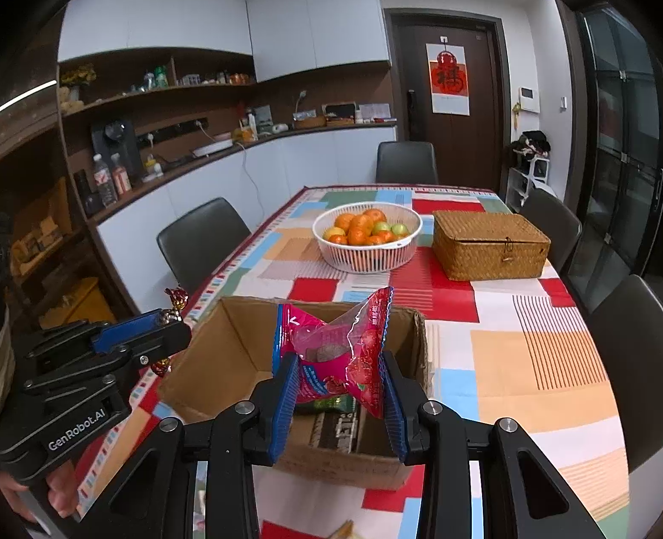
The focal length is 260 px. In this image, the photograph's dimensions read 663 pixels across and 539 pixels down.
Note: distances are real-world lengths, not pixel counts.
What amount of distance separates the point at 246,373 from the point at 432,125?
2.320 meters

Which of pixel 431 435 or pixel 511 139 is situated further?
pixel 511 139

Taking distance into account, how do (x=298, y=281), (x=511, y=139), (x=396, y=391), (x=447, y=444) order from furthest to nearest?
(x=511, y=139)
(x=298, y=281)
(x=396, y=391)
(x=447, y=444)

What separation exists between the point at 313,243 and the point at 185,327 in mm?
574

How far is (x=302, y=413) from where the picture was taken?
300mm

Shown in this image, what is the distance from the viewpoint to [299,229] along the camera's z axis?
0.796m

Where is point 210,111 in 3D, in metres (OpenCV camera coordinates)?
(-0.928, -1.233, 1.605)

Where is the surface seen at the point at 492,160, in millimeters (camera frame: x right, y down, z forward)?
(1428, -1009, 1893)

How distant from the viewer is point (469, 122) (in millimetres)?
1783

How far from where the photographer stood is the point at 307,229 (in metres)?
0.784

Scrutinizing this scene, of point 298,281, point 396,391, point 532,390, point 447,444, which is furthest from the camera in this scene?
point 298,281

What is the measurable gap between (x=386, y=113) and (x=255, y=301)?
2018mm

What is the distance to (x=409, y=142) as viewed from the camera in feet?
4.915

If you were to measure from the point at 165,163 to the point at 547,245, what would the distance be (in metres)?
1.788

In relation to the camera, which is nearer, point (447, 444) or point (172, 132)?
point (447, 444)

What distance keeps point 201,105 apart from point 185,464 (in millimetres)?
2132

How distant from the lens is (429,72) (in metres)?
1.629

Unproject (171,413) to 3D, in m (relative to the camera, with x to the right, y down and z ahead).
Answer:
(-0.254, 0.220, 0.310)

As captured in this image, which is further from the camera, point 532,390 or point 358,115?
point 358,115

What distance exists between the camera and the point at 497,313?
0.400 metres

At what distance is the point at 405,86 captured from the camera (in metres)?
1.756

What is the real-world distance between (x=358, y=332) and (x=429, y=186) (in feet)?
3.571

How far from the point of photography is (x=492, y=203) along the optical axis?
839mm
